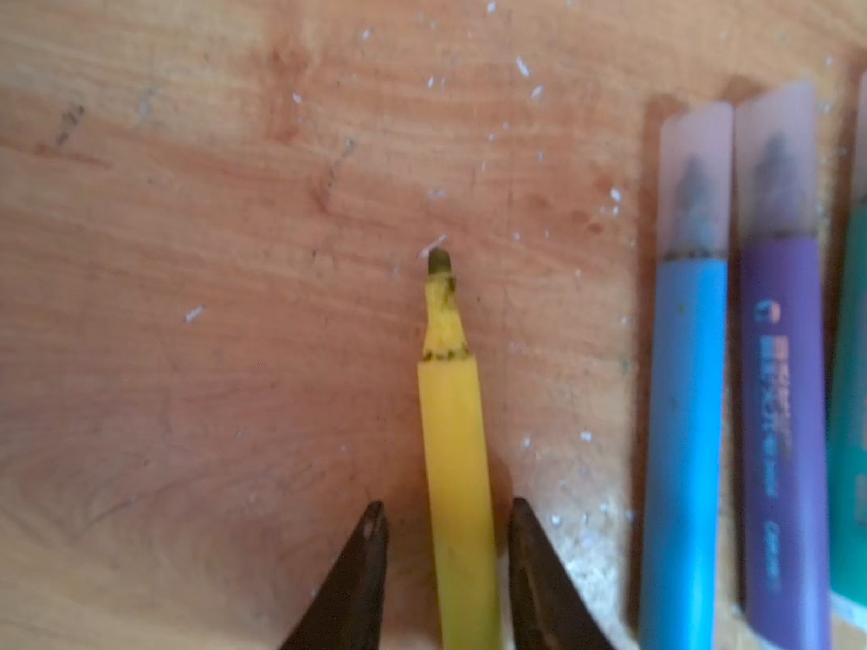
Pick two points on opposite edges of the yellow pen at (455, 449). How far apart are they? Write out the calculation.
True size ≈ 1.5 cm
Edges: (425, 452), (485, 447)
Size in the image = √((485 − 425)² + (452 − 447)²) = 60 px
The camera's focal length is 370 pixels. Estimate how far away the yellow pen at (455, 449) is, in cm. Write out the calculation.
Distance = focal length × true size ÷ size in the image = 370 × 1.5 ÷ 60 = 9.2 cm
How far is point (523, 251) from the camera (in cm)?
10.0
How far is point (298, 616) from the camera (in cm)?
9.7
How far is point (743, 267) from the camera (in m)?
0.097
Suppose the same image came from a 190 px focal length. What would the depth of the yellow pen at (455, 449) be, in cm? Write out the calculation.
Distance = focal length × true size ÷ size in the image = 190 × 1.5 ÷ 60 = 4.8 cm
